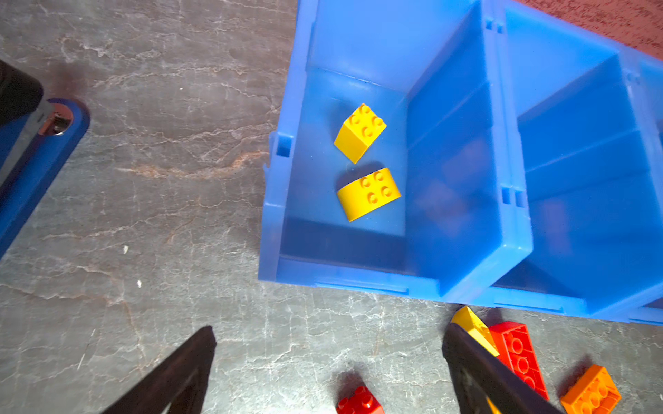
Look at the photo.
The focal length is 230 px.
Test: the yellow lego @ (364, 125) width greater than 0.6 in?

Yes

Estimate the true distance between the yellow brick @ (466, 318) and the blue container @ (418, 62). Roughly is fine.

I'd say 10 in.

